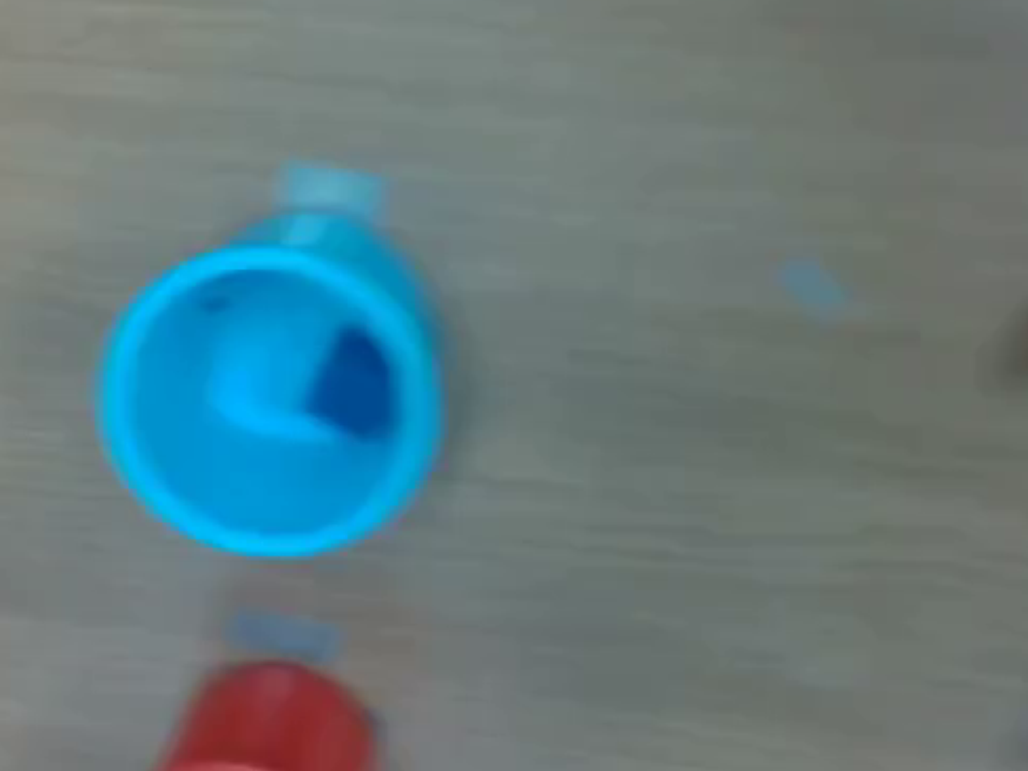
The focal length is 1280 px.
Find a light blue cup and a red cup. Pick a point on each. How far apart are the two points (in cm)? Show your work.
Light blue cup: at (270, 376), depth: about 44.5 cm
Red cup: at (270, 727), depth: about 45.8 cm
Difference across the image: about 12.5 cm
Depth difference = 45.8 - 44.5 = 1.3 cm
Distance = sqrt(difference across the image^2 + depth difference^2) = sqrt(12.5^2 + 1.3^2) = 12.6 cm
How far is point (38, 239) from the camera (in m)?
0.442
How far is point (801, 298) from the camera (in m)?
0.420
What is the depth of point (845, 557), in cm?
45.7
